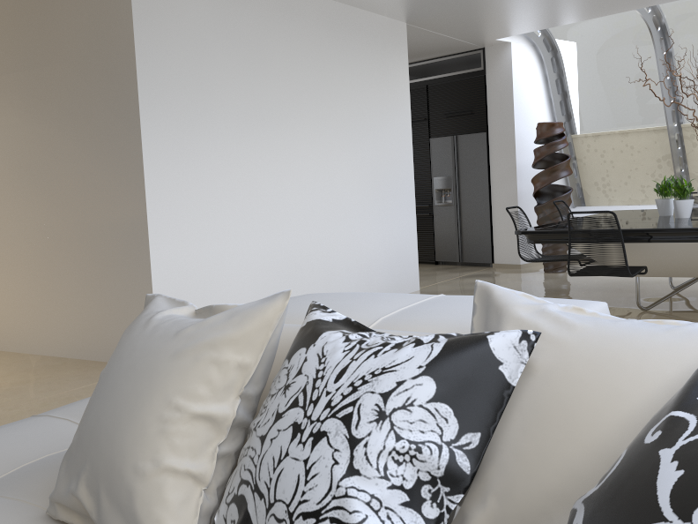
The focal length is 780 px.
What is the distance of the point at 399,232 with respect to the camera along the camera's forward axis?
27.0 ft

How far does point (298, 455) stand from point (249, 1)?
5525 mm

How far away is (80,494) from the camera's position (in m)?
1.60

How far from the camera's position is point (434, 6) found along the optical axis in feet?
25.1

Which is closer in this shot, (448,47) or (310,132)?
(310,132)

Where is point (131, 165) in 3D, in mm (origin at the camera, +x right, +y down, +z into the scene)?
(-1485, -661, 5377)

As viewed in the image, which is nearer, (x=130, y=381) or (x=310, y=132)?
(x=130, y=381)

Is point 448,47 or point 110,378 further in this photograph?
point 448,47

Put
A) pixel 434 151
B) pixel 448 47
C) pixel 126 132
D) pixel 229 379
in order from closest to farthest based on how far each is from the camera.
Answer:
pixel 229 379 < pixel 126 132 < pixel 448 47 < pixel 434 151

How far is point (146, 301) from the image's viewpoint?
6.56ft

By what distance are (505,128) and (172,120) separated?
5604mm

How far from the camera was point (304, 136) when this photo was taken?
683 centimetres

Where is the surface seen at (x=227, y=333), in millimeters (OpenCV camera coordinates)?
(-236, 138, 1539)

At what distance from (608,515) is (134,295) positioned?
4.94 meters

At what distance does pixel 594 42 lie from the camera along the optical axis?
9905 millimetres

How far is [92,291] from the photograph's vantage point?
574cm

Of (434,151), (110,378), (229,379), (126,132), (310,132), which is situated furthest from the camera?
(434,151)

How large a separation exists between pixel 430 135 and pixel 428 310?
931 centimetres

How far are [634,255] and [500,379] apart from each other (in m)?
5.15

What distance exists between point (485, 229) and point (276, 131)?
4659mm

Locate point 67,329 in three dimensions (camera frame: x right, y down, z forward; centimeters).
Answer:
(-211, 50, 594)

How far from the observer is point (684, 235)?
5404mm

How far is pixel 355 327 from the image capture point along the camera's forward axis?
1557 mm
